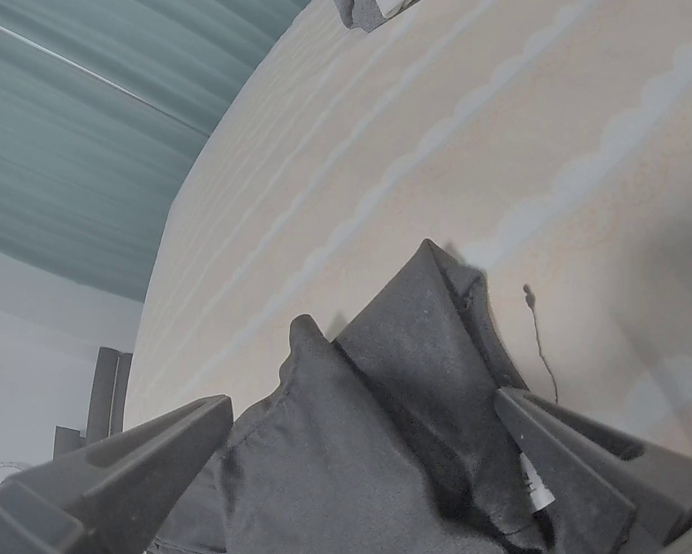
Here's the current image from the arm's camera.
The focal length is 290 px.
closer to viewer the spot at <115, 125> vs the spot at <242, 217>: the spot at <242, 217>
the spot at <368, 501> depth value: 110 millimetres
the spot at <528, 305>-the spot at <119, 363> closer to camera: the spot at <528, 305>
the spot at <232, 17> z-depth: 942 millimetres
